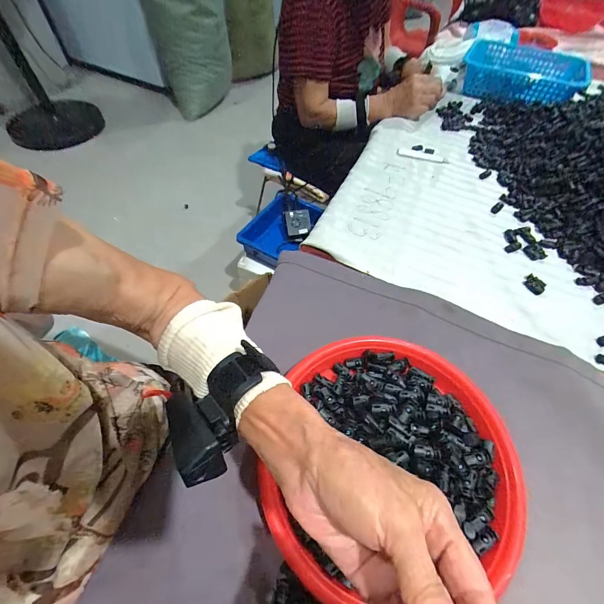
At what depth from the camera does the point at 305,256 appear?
0.486 m

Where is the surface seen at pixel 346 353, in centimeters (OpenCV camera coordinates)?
(5.5, 6.4, 38.4)

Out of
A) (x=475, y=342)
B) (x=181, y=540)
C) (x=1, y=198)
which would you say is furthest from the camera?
(x=475, y=342)

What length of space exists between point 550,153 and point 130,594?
932 mm

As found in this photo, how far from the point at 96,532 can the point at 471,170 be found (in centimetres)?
80.9

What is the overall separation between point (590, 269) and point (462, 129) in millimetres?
462

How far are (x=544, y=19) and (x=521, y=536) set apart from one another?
205.6cm

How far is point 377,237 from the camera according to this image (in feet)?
1.725

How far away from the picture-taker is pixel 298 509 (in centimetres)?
18.0

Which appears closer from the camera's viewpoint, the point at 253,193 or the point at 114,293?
the point at 114,293

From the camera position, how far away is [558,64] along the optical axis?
895 mm

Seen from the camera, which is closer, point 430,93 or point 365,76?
point 430,93

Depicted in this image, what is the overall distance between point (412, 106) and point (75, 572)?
97.1cm

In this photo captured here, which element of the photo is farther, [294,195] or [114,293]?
[294,195]

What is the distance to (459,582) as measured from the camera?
5.92 inches

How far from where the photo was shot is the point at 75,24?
1.622 metres

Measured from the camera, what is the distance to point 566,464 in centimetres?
33.4

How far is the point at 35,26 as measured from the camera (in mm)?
1485

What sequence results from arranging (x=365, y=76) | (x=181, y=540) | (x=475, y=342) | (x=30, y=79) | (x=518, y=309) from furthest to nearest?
1. (x=30, y=79)
2. (x=365, y=76)
3. (x=518, y=309)
4. (x=475, y=342)
5. (x=181, y=540)

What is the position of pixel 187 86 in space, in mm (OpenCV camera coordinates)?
(-635, -1188, 1717)

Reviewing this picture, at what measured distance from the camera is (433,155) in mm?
671

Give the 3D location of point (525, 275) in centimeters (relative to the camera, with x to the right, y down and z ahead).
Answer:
(35.4, -4.2, 49.3)

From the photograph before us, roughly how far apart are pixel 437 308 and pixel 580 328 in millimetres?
208
